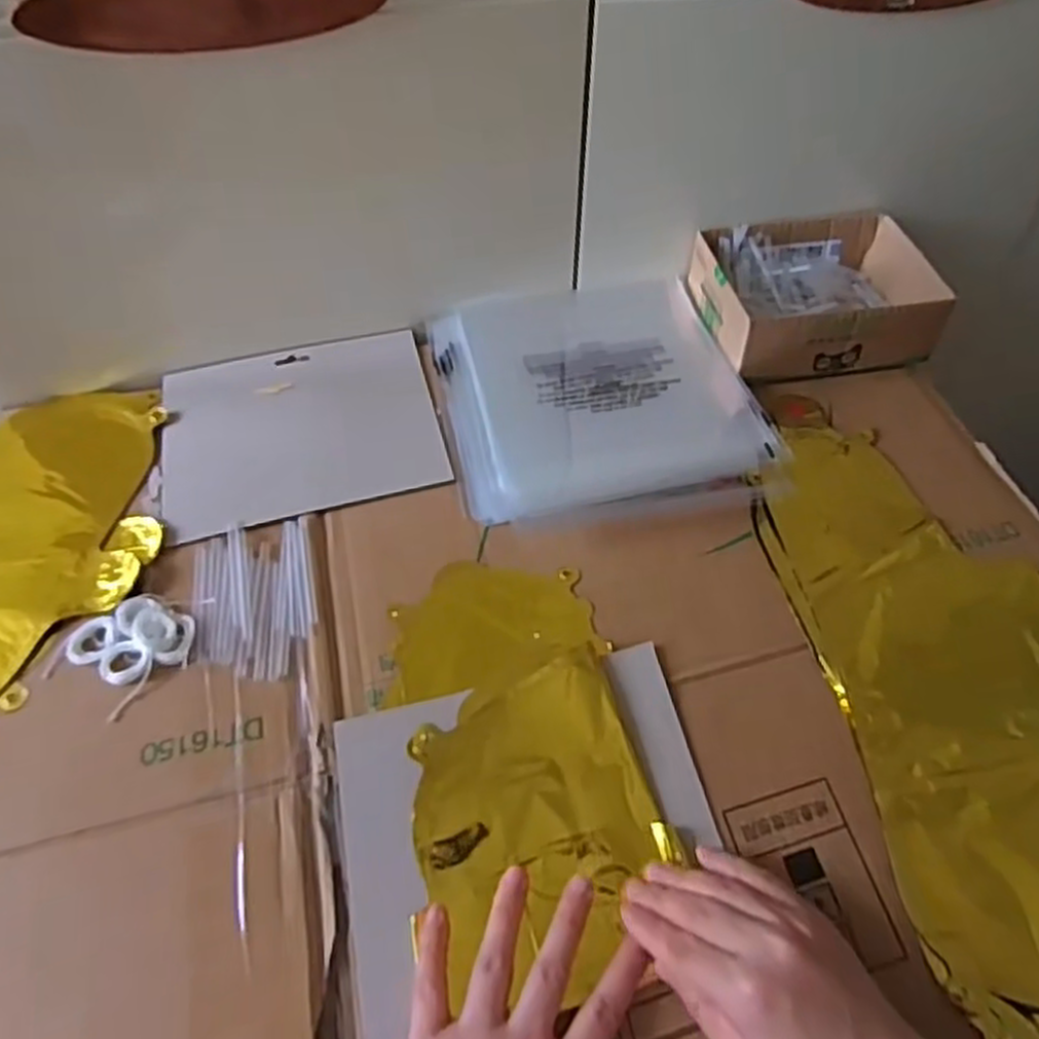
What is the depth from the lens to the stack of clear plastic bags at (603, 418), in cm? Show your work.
Edge pixels: (449, 441), (749, 388)
Real size across the line of sight ≈ 23.8 cm
Size in the image = √((749 - 449)² + (441 - 388)²) = 305 px
Focal length ≈ 810 px
Depth = focal length × real size / size in the image = 810 × 23.8 / 305 = 63.2 cm
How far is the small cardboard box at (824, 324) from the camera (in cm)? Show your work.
Edge pixels: (697, 316), (950, 287)
Real size across the line of sight ≈ 21.6 cm
Size in the image = √((950 - 697)² + (316 - 287)²) = 255 px
Depth = focal length × real size / size in the image = 810 × 21.6 / 255 = 68.6 cm
